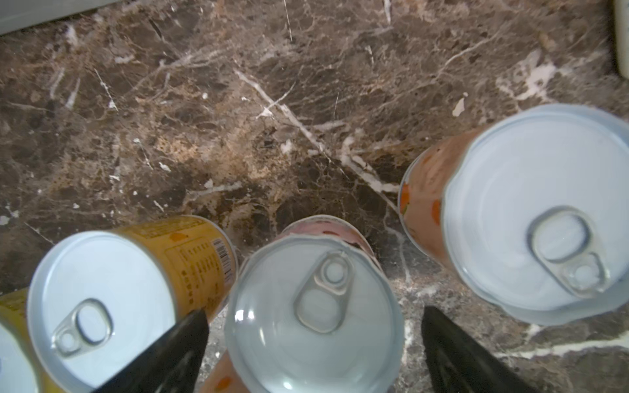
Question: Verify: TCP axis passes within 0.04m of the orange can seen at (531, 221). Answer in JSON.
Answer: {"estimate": false}

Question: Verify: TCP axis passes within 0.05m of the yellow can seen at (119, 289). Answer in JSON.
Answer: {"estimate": false}

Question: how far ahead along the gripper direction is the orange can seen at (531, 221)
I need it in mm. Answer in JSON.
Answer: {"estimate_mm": 6}

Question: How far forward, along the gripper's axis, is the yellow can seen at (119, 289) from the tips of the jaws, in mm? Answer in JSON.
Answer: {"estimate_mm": 11}

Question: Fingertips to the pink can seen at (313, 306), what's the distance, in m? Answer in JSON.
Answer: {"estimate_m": 0.014}

